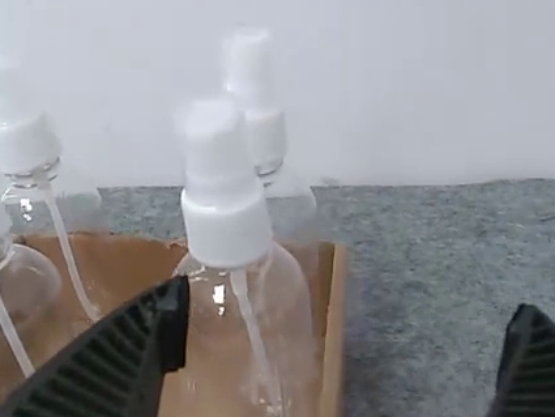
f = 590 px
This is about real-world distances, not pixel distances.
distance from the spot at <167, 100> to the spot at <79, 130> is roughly 6.8 cm
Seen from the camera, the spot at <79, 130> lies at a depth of 38.5 cm.
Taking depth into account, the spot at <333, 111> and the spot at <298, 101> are 2.3 cm apart.
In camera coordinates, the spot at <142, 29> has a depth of 33.8 cm.
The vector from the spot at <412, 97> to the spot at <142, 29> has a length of 16.4 cm.
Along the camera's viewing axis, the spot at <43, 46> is 34.7 cm out.
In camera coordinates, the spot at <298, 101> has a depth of 36.1 cm.
